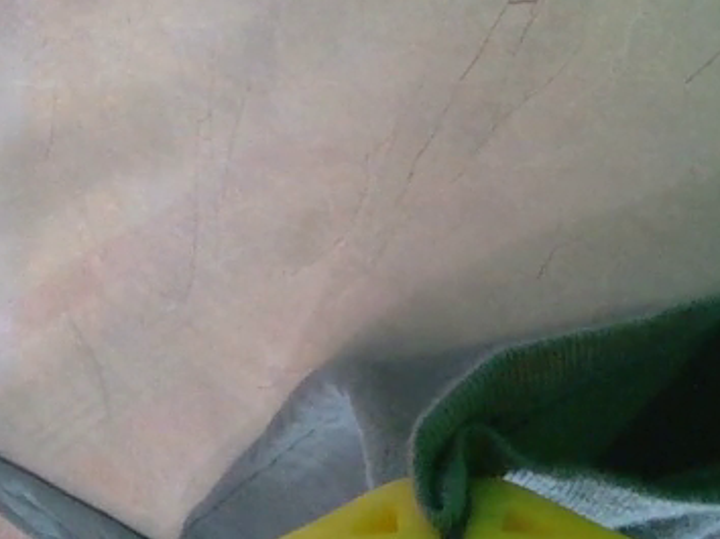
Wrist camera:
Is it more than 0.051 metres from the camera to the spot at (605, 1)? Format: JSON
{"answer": true}
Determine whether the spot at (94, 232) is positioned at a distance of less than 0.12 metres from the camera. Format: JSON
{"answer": false}
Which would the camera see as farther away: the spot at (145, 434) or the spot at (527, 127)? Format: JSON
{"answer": "spot at (145, 434)"}
